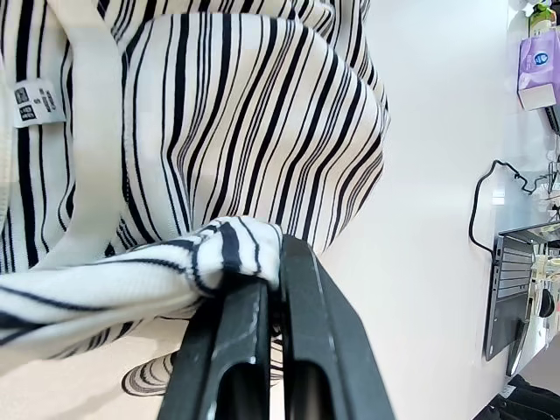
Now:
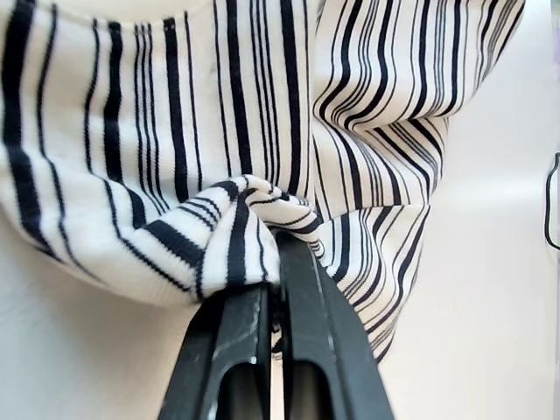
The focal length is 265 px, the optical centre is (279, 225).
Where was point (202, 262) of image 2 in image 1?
moved
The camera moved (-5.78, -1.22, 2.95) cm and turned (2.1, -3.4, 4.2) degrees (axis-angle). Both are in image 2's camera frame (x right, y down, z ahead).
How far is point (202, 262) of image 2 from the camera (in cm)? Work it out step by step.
In image 1: it moved, so can't triangulate
Depth by eye: about 6.1 cm
